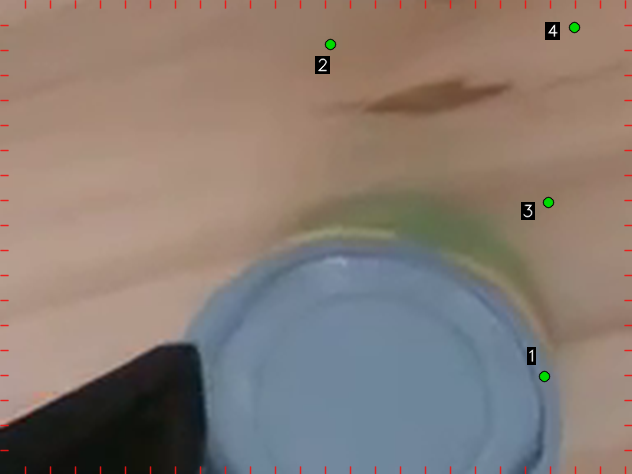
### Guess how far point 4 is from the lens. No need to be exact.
8 inches.

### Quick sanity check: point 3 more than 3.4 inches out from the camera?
Yes.

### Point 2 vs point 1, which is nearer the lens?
Point 1.

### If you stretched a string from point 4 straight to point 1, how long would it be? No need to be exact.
3 inches.

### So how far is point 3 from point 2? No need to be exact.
2 inches.

